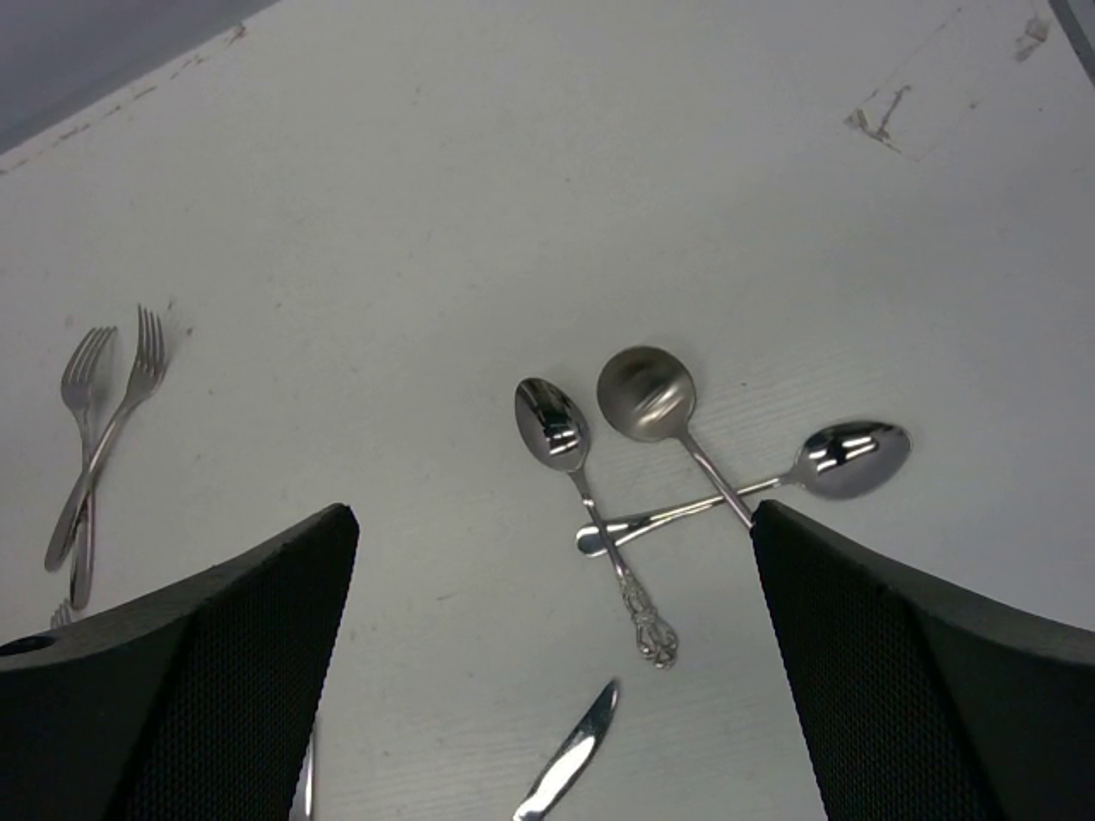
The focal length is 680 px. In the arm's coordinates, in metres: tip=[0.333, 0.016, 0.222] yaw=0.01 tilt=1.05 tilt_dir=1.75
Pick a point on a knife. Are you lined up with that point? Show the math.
Knife: pixel (572, 756)
Spot straight below the gripper: (673, 514)
Offset right in the picture ≈ -0.054 m
Offset up in the picture ≈ -0.125 m
Picture right, in the arm's axes = (cos(yaw), sin(yaw)) = (cos(0.01), sin(0.01)) = (1.000, 0.010)
Picture up, in the arm's axes = (-sin(yaw), cos(yaw)) = (-0.010, 1.000)
Move = offset right × picture right + offset up × picture up = -0.054 × (1.000, 0.010) + (-0.125) × (-0.010, 1.000) = (-0.053, -0.126) m
Goal = tip + move = (0.333, 0.016) + (-0.053, -0.126) = (0.280, -0.110) m
Length of the move = √((-0.053)² + (-0.126)²) = 0.137 m
Lined up (within 0.02 m)? 0.137 ≥ 0.02, so no
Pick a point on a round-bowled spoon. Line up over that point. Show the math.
Round-bowled spoon: pixel (644, 385)
Spot straight below the gripper: (673, 514)
Offset right in the picture ≈ -0.010 m
Offset up in the picture ≈ 0.063 m
Picture right, in the arm's axes = (cos(yaw), sin(yaw)) = (cos(0.01), sin(0.01)) = (1.000, 0.010)
Picture up, in the arm's axes = (-sin(yaw), cos(yaw)) = (-0.010, 1.000)
Move = offset right × picture right + offset up × picture up = -0.010 × (1.000, 0.010) + 0.063 × (-0.010, 1.000) = (-0.011, 0.063) m
Goal = tip + move = (0.333, 0.016) + (-0.011, 0.063) = (0.322, 0.079) m
Length of the move = √((-0.011)² + 0.063²) = 0.064 m
Already lined up (within 0.02 m)? 0.064 ≥ 0.02, so no
